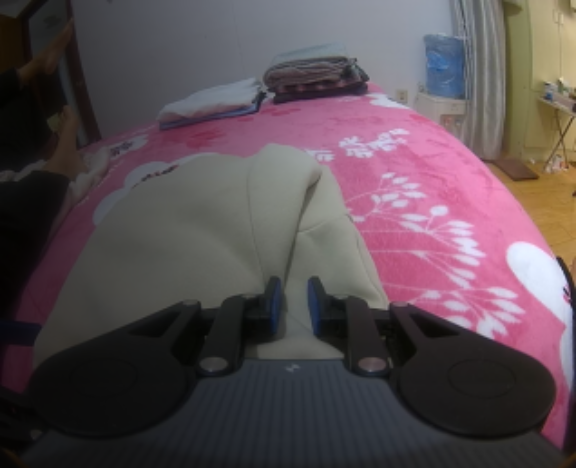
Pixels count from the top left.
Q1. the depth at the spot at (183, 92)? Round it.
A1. The depth is 149 cm.

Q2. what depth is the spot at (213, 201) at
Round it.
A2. 17 cm.

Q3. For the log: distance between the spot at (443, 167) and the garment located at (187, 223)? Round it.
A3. About 28 cm.

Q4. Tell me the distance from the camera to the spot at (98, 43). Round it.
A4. 119 cm or so.

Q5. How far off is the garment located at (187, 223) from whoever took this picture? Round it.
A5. 17 cm.

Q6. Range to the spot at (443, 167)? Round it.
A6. The camera is 28 cm from the spot at (443, 167).

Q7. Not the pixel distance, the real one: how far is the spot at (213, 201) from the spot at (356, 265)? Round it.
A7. Somewhere around 10 cm.

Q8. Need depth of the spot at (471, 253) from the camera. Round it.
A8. I'd estimate 18 cm.

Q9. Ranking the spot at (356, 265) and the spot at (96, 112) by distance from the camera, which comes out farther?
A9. The spot at (96, 112), it's more distant.

